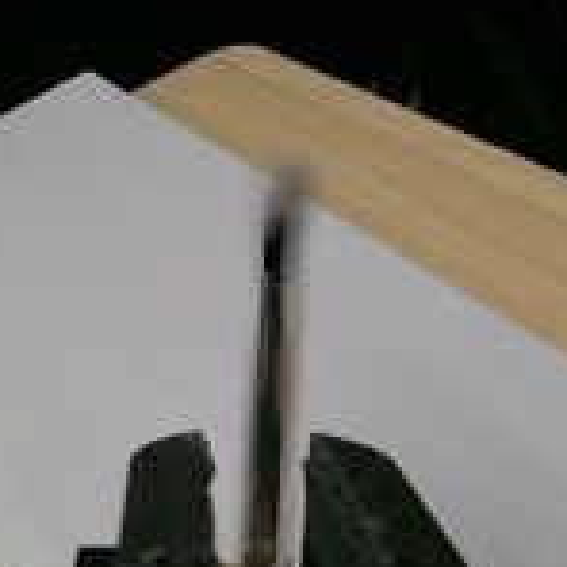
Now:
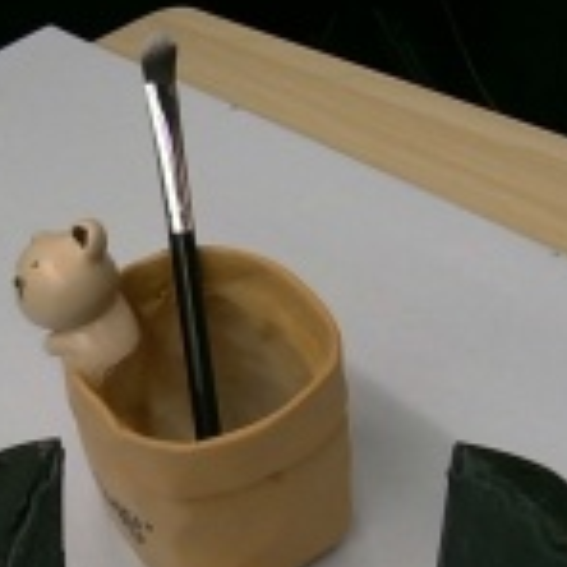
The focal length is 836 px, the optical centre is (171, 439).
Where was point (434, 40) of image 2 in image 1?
[540, 51]
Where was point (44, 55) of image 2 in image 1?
[77, 109]
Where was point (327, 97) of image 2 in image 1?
[418, 176]
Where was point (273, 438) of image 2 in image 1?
out of view
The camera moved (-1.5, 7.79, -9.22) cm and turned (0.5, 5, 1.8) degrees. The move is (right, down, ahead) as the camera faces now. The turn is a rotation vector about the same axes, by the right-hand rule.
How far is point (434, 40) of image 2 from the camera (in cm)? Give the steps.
In image 1: (540, 51)
Lens distortion: small
Corrected for the turn = (540, 51) rotated by (-0.5, -5, -1.8) degrees = (443, 63)
Parallax in y = 63 - 40 = 23 px
Pixels from centre = 63 - 439 = -376 px
Depth = (focal length * move down - pixels from centre * move ahead) / parallax = (836 * 7.79 - (-376) * (-9.22)) / 23 = (6512.44 - 3466.72) / 23 = 3045.72 / 23 = 132.4 cm
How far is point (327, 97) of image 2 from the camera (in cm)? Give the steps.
In image 1: (418, 176)
Lens distortion: small
Corrected for the turn = (418, 176) rotated by (-0.5, -5, -1.8) degrees = (332, 183)
Parallax in y = 183 - 97 = 86 px
Pixels from centre = 183 - 439 = -256 px
Depth = (focal length * move down - pixels from centre * move ahead) / parallax = (836 * 7.79 - (-256) * (-9.22)) / 86 = (6512.44 - 2360.32) / 86 = 4152.12 / 86 = 48.3 cm
